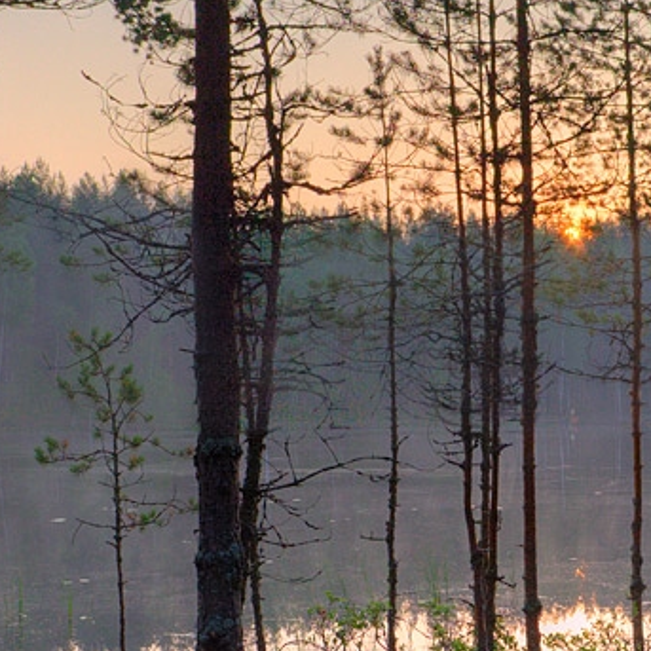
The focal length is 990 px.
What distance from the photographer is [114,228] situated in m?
7.21

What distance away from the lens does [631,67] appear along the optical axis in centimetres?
1425

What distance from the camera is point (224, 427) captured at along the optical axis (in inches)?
274

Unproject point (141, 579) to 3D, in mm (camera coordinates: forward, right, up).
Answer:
(23322, -4268, -5952)

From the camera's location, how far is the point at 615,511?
1310 inches

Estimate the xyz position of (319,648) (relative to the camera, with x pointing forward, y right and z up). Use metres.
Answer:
(15.17, -0.11, -5.04)

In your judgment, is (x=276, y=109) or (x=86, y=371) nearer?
(x=276, y=109)

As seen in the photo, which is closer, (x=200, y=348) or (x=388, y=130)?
(x=200, y=348)

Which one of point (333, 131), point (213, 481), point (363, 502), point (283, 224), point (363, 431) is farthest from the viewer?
point (363, 431)

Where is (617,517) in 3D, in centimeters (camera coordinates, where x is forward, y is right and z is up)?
(3202, 982, -640)

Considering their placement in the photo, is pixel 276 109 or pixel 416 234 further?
pixel 416 234

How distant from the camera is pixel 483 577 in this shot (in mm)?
8625

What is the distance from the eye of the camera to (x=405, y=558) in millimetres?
24227

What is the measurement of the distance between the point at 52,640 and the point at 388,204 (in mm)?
10838

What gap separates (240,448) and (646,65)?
9841 millimetres

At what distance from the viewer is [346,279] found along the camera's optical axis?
13217mm

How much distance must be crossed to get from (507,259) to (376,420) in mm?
52978

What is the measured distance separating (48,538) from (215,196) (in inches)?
957

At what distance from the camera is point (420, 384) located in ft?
35.3

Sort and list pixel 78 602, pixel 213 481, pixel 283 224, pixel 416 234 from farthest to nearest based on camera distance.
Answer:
pixel 78 602 > pixel 416 234 > pixel 283 224 > pixel 213 481

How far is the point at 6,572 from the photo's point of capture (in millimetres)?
24578

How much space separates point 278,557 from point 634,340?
45.9 ft

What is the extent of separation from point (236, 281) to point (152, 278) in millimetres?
779
